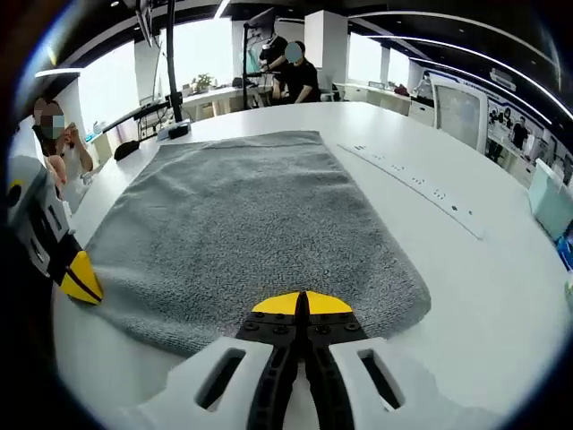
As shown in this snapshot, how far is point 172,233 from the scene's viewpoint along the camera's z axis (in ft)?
0.516

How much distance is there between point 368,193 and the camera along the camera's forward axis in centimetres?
21.6

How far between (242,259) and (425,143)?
50.5 cm

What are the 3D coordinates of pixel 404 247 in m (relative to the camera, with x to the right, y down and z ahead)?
(0.098, 0.035, 0.152)

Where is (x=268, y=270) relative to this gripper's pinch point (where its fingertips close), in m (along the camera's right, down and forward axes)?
(-0.032, -0.010, 0.005)

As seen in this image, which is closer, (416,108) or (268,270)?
(268,270)

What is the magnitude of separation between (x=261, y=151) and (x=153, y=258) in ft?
0.736

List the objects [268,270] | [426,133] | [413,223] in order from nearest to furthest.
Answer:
1. [268,270]
2. [413,223]
3. [426,133]

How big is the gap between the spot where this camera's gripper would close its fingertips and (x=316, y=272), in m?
0.011

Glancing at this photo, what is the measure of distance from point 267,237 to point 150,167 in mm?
293

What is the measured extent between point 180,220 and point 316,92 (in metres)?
2.057

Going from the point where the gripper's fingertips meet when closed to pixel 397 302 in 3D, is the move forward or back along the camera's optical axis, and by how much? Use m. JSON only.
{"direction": "back", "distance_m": 0.021}

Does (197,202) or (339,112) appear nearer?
(197,202)

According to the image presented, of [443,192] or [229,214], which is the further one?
[443,192]

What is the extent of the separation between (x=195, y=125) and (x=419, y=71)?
267.83 inches

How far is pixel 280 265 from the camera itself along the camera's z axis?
0.137 m

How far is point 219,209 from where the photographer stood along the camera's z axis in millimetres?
187

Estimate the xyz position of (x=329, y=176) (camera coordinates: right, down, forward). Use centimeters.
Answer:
(3.9, -3.9, 22.4)

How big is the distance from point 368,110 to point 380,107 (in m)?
0.203

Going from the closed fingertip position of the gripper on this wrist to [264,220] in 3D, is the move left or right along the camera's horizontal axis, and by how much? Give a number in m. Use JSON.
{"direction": "left", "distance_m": 0.041}

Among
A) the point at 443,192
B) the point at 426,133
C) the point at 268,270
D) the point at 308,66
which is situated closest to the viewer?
the point at 268,270

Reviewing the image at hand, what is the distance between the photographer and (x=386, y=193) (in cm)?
21.5

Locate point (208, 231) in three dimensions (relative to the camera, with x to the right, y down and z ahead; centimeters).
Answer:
(-8.2, 2.1, 16.1)

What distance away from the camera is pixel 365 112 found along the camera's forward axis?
2.055ft

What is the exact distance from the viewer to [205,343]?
0.088 m

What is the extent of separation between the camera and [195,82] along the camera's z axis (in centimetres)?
216.7

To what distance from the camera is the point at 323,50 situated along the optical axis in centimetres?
295.6
